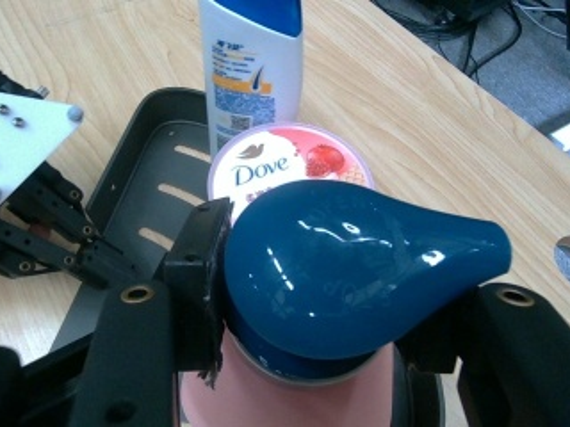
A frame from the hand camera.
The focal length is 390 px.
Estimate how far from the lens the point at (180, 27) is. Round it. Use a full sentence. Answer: In this image, the depth of the point at (180, 27) is roughly 40 cm.
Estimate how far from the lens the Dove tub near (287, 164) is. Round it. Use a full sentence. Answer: In this image, the depth of the Dove tub near (287, 164) is roughly 23 cm.
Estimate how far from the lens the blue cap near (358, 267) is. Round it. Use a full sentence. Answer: In this image, the depth of the blue cap near (358, 267) is roughly 7 cm.
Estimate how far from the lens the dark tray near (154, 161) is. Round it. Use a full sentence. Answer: In this image, the depth of the dark tray near (154, 161) is roughly 30 cm.
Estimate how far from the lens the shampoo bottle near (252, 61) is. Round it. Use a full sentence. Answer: In this image, the depth of the shampoo bottle near (252, 61) is roughly 20 cm.
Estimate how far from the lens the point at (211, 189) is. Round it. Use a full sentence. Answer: In this image, the depth of the point at (211, 189) is roughly 21 cm.
